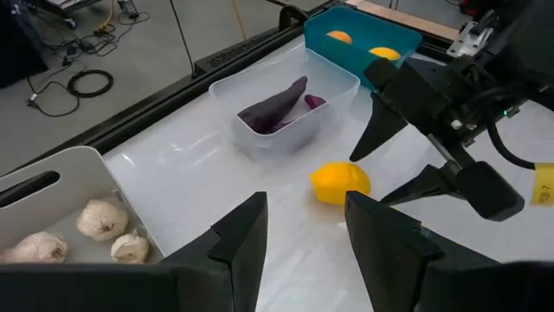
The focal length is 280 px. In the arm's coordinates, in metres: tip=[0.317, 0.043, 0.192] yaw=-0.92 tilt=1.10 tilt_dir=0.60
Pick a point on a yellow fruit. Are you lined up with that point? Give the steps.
Yellow fruit: pixel (339, 177)
Where the gripper would land if lowered vertically: below the picture
Offset right in the picture ≈ 0.069 m
Offset up in the picture ≈ 0.136 m
Picture right, in the arm's axes = (cos(yaw), sin(yaw)) = (cos(-0.92), sin(-0.92)) = (0.606, -0.796)
Picture up, in the arm's axes = (-sin(yaw), cos(yaw)) = (0.796, 0.606)
Move = offset right * picture right + offset up * picture up = 0.069 * (0.606, -0.796) + 0.136 * (0.796, 0.606) = (0.150, 0.027) m
New position = tip + move = (0.317, 0.043) + (0.150, 0.027) = (0.467, 0.070) m
Distance to move = sqrt(0.150^2 + 0.027^2) = 0.152 m
Lined up (within 0.02 m)? 0.152 >= 0.02, so no
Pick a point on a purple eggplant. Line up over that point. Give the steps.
Purple eggplant: pixel (262, 116)
Where the gripper would land if lowered vertically: below the picture
Offset right in the picture ≈ -0.021 m
Offset up in the picture ≈ 0.238 m
Picture right, in the arm's axes = (cos(yaw), sin(yaw)) = (cos(-0.92), sin(-0.92)) = (0.606, -0.796)
Picture up, in the arm's axes = (-sin(yaw), cos(yaw)) = (0.796, 0.606)
Move = offset right * picture right + offset up * picture up = -0.021 * (0.606, -0.796) + 0.238 * (0.796, 0.606) = (0.177, 0.161) m
New position = tip + move = (0.317, 0.043) + (0.177, 0.161) = (0.494, 0.204) m
Distance to move = sqrt(0.177^2 + 0.161^2) = 0.239 m
Lined up to begin with (within 0.02 m)? 0.239 >= 0.02, so no
